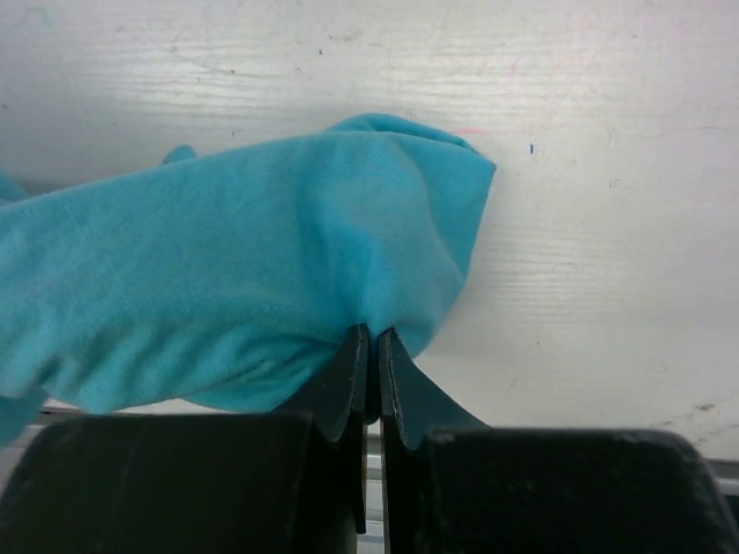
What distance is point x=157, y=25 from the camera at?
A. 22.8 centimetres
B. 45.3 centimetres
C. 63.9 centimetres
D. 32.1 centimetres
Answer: A
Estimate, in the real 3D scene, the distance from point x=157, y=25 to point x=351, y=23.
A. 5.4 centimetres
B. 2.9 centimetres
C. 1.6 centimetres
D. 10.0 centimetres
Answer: D
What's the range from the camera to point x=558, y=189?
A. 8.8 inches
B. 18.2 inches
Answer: A
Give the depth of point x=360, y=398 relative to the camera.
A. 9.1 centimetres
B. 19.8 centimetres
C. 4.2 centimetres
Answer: A
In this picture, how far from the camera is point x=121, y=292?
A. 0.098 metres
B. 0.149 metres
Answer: B
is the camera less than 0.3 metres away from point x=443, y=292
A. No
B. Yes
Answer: B
